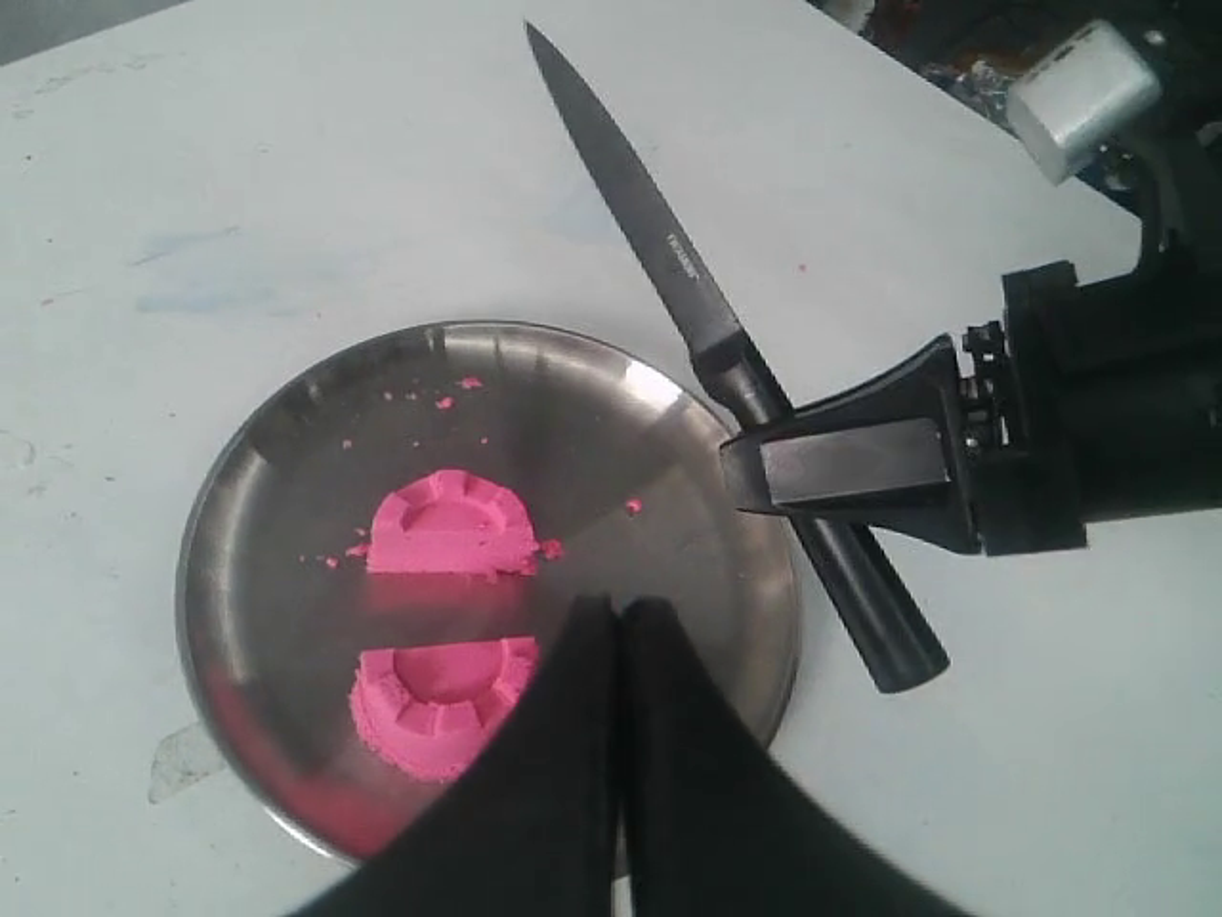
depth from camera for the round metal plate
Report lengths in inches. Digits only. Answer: 18.2
